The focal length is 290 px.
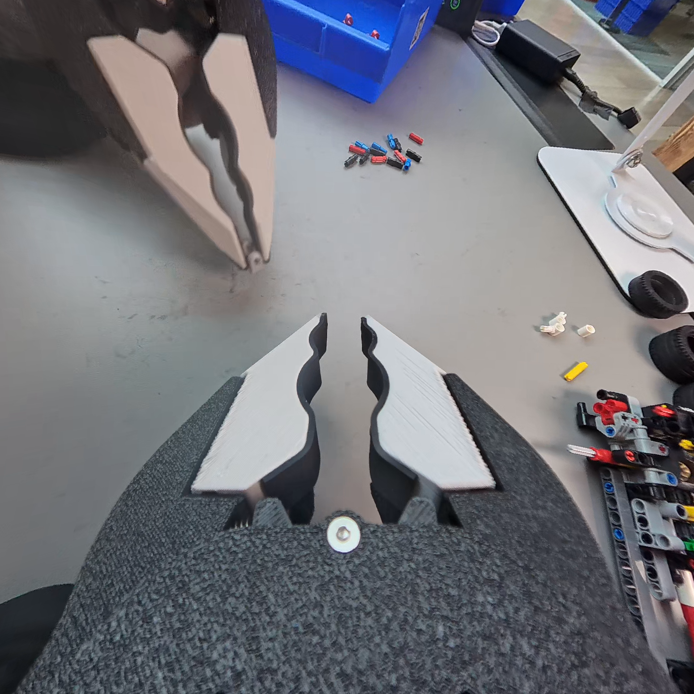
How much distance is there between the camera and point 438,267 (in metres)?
0.23

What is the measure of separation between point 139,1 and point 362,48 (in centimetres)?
21.9

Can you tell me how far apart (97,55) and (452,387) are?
0.19m

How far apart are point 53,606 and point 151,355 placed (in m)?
0.11

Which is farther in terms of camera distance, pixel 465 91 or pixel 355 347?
pixel 465 91

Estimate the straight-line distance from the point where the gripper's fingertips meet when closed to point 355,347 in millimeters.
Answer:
41

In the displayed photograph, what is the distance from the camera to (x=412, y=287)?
0.723 ft

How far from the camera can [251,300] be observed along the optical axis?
0.625ft

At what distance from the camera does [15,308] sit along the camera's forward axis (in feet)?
0.53

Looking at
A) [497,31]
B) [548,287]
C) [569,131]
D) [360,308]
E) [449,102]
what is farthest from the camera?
[497,31]

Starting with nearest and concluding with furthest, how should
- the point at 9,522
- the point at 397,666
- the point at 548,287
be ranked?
the point at 397,666 < the point at 9,522 < the point at 548,287

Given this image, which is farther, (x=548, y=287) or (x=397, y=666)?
(x=548, y=287)

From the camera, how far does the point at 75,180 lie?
202 mm

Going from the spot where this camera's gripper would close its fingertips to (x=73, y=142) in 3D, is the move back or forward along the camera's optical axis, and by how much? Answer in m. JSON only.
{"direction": "forward", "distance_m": 0.055}

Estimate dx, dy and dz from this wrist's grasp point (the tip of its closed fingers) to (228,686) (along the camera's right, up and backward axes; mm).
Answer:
(-15, -57, 116)

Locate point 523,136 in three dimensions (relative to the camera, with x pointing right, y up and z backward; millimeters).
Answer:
(212, 253, -349)

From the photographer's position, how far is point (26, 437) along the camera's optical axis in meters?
0.14

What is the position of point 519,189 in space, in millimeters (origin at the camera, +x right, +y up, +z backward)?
(179, 164, -302)

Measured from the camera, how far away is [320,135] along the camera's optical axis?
275 millimetres

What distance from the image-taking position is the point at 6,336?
15.4cm

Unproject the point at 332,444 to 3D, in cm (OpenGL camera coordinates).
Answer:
(-0.8, -5.5, -16.3)

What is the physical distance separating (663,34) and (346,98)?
5.62m

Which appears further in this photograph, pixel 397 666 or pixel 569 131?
pixel 569 131

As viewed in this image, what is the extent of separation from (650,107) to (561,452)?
3.72 meters

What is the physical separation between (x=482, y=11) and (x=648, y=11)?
15.349 ft

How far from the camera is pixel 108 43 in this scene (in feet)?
0.38

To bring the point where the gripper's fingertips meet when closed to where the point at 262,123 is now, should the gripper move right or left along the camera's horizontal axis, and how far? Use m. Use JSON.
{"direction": "left", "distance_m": 0.044}
